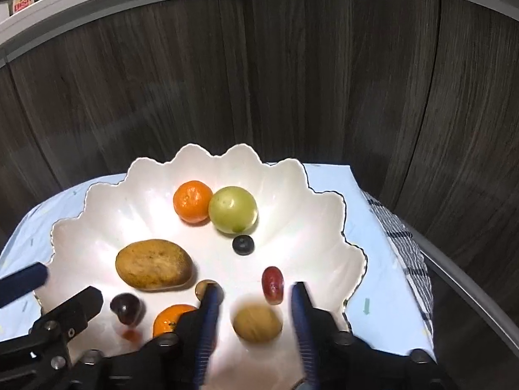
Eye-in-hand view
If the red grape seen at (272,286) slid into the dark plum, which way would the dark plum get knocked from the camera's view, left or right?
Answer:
left
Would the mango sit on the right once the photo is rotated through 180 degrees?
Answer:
yes
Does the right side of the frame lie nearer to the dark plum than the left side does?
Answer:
no
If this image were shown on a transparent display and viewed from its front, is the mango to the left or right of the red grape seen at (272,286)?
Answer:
left
